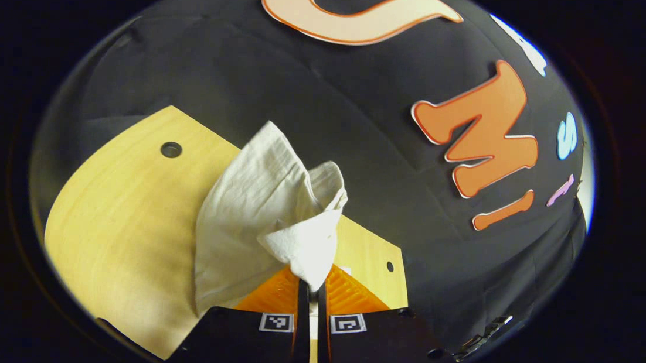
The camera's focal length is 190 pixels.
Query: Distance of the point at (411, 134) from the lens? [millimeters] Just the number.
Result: 363
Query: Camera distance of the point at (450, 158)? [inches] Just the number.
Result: 15
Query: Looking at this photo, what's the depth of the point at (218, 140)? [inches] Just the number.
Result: 18
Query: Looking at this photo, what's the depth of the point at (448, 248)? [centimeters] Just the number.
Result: 70
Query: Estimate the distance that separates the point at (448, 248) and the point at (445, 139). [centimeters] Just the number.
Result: 68
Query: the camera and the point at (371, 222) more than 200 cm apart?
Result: no
